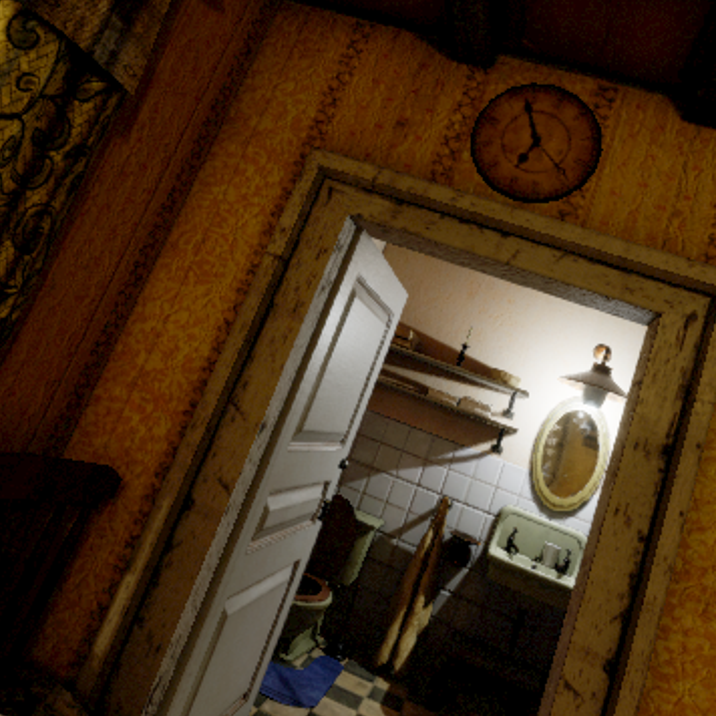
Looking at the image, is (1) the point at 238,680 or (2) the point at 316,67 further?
(1) the point at 238,680

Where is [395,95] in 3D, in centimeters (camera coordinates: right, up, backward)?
(14, 98, -226)

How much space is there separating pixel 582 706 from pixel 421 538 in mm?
2787

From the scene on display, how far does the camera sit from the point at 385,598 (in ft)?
15.3

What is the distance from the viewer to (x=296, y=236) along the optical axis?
2.26 metres

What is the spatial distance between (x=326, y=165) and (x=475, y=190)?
0.53 meters

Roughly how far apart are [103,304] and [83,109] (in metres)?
0.79

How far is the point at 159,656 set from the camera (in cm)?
218

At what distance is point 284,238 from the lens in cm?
223

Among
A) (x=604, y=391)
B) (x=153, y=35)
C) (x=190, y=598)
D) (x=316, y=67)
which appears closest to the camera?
(x=153, y=35)

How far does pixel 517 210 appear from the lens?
205 cm

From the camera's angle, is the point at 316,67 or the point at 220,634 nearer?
the point at 316,67

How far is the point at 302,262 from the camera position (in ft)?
7.36

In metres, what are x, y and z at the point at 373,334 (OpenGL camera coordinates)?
(0.08, 0.13, -3.01)

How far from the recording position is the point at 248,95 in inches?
94.2

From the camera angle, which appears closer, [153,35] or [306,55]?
[153,35]

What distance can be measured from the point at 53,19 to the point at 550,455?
13.0 feet

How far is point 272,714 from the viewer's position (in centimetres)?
350

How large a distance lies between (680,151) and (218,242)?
165cm

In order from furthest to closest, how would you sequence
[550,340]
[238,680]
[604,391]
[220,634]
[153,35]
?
[550,340], [604,391], [238,680], [220,634], [153,35]

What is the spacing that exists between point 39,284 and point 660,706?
82.2 inches

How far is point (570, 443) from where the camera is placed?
4.47 metres

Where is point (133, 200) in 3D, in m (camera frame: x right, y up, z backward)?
(-0.71, 0.53, -2.14)
